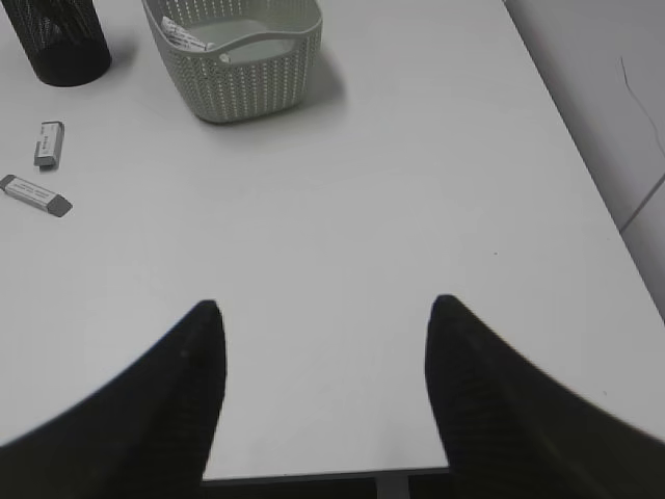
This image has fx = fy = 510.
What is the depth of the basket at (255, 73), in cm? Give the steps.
Physical size ≈ 13.5 cm
Edges: (163, 61), (314, 61)
Apparent size = 314 - 163 = 151 px
Distance = focal length · physical size / apparent size = 510 · 13.5 / 151 = 45.6 cm
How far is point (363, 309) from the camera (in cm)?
37.8
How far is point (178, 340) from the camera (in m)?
0.096
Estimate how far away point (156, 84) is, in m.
0.531
